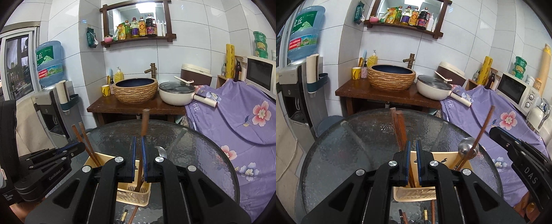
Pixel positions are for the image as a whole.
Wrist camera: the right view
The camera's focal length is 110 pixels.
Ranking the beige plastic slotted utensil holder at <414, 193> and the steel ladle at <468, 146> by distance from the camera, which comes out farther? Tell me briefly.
the steel ladle
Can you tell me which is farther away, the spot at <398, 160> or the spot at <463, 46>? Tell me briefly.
The more distant is the spot at <463, 46>.
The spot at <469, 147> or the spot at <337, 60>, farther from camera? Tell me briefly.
Probably the spot at <337, 60>.
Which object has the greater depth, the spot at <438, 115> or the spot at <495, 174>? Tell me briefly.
Looks like the spot at <438, 115>.
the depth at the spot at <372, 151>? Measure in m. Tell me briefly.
The depth is 0.328 metres.
